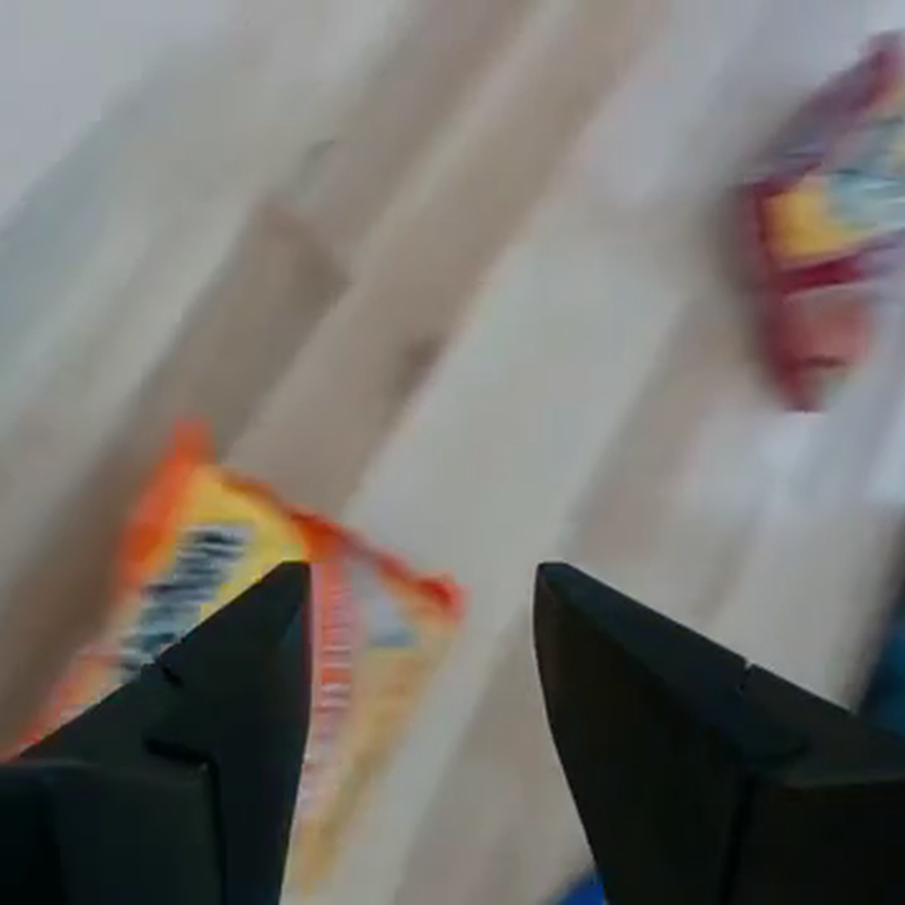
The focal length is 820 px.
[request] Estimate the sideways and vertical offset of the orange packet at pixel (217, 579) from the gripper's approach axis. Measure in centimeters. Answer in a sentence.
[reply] Shift 4.4 cm left and 4.2 cm down.
